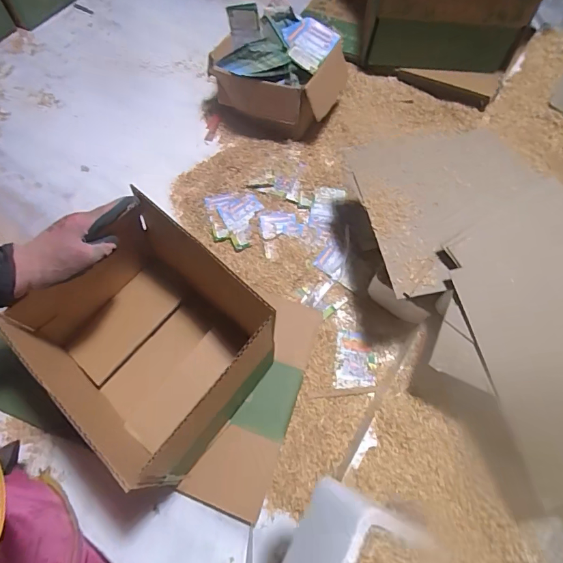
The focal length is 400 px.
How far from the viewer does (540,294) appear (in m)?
0.46

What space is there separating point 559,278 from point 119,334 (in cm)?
54.8

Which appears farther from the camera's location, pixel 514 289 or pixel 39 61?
pixel 39 61

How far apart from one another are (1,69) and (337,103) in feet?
2.36

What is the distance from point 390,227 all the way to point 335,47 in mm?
381

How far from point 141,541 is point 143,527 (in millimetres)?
13

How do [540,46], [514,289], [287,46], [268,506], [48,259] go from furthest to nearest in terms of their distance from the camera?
[540,46] > [287,46] > [268,506] > [514,289] > [48,259]

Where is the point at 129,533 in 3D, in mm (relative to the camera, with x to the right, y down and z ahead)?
(-184, 294, 514)

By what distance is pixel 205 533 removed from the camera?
1.713 ft

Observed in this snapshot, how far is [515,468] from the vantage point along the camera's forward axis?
1.521 feet

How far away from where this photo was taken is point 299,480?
1.740ft

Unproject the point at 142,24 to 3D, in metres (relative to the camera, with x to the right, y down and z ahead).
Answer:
(-0.323, -0.597, 0.855)

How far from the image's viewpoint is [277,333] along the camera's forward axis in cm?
59.5

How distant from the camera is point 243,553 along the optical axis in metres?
0.52

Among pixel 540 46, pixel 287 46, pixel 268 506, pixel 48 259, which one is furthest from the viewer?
pixel 540 46

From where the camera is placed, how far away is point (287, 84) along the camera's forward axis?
0.63 metres

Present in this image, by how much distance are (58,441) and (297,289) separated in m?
0.38

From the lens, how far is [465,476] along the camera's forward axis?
0.48 metres

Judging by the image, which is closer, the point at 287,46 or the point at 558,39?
the point at 287,46

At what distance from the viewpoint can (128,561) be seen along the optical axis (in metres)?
0.51

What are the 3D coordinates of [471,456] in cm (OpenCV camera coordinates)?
(21.4, 19.2, 49.0)

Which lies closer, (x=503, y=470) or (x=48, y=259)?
(x=48, y=259)

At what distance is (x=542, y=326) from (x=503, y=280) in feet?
0.20
